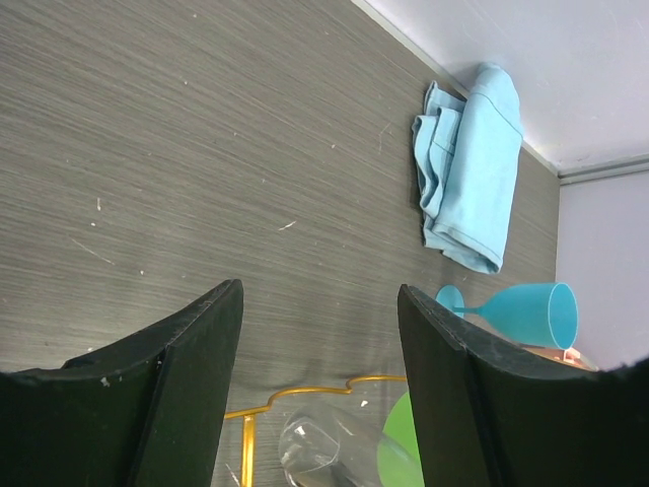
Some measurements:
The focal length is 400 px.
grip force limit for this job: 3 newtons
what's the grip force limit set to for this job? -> the grip force limit is 3 newtons.
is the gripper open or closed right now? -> it's open
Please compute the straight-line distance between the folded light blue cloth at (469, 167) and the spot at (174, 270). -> They're about 429 millimeters apart.
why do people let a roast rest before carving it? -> resting lets the juices settle back into the meat so it stays moist when you cut it.
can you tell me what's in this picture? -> a dark two-fingered gripper is over a brown wood-grain surface with a folded light blue cloth, a blue goblet, a clear see-through item, something bright green and a gold-coloured wire or rod.
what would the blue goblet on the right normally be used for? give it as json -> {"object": "blue goblet", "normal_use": "holding drinks"}
